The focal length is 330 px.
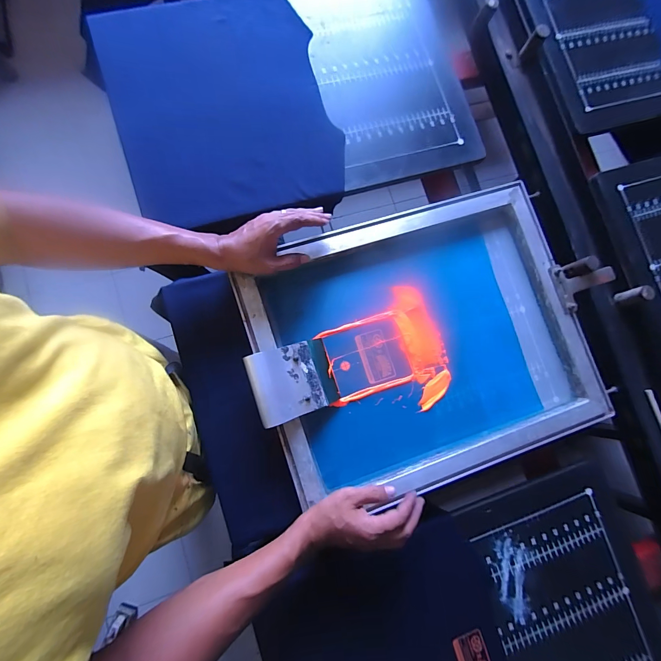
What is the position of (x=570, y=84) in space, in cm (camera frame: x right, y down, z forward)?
(44.8, -46.0, 63.9)

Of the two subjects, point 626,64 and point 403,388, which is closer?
point 403,388

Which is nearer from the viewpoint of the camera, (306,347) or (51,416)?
(51,416)

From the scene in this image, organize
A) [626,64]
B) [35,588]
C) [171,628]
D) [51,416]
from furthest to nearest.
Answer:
[626,64] → [171,628] → [51,416] → [35,588]

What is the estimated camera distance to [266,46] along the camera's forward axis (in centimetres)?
59.8

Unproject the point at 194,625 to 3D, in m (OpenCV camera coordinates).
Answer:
(-0.142, 0.308, 0.340)

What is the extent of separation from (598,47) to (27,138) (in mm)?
1837

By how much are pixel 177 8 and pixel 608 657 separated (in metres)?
1.27

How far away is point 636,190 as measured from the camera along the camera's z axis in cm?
63.1

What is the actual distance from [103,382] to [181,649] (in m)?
0.28

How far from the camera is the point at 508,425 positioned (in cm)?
52.7

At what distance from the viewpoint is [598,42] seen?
2.188ft

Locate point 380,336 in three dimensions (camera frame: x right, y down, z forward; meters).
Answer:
(0.080, 0.010, 0.536)

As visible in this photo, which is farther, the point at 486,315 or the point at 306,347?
the point at 486,315

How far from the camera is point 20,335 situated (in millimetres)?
241

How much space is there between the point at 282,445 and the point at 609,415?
20.35 inches

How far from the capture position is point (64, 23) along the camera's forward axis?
1325 millimetres

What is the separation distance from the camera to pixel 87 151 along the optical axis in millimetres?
1400

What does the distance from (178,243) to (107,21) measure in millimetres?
456

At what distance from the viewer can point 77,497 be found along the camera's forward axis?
222 millimetres

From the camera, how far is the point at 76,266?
1.320 feet

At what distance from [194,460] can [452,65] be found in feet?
2.64

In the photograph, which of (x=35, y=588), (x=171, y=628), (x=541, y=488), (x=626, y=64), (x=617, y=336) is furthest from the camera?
(x=626, y=64)
